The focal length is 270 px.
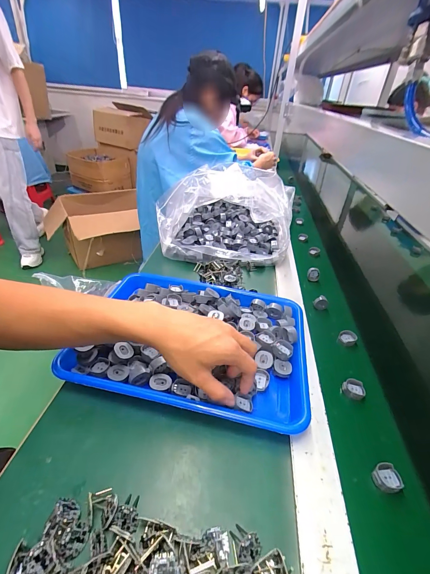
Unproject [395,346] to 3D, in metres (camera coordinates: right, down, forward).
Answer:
(0.627, 0.205, 0.953)

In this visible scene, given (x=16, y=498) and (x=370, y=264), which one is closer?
(x=16, y=498)

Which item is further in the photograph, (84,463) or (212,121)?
(212,121)

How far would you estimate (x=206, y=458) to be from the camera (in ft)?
0.995

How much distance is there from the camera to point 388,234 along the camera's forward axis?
214.5cm

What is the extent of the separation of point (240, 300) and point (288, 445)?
0.819 ft

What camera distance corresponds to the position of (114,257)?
1.828 meters

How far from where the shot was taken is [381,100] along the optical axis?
1.174 metres

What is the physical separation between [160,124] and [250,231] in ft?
2.096

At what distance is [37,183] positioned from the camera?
2.346m

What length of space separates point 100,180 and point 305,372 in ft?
7.654

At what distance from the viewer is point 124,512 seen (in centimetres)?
25.2

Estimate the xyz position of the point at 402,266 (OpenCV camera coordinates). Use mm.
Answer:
(968, -106, 1421)

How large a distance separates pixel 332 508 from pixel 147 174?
1.158m

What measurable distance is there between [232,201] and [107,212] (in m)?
1.297

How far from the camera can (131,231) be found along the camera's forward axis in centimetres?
165.3

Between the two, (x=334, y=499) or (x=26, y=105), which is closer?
(x=334, y=499)

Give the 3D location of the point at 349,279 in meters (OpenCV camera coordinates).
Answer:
(0.561, -0.029, 1.150)

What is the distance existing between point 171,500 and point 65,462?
11.9cm

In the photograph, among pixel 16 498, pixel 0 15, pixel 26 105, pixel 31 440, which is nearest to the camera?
pixel 16 498

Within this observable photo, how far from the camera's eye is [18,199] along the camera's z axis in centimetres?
156.5

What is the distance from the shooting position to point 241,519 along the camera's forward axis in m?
0.263

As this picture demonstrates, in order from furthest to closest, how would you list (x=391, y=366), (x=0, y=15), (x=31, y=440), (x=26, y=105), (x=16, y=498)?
(x=26, y=105) → (x=0, y=15) → (x=391, y=366) → (x=31, y=440) → (x=16, y=498)
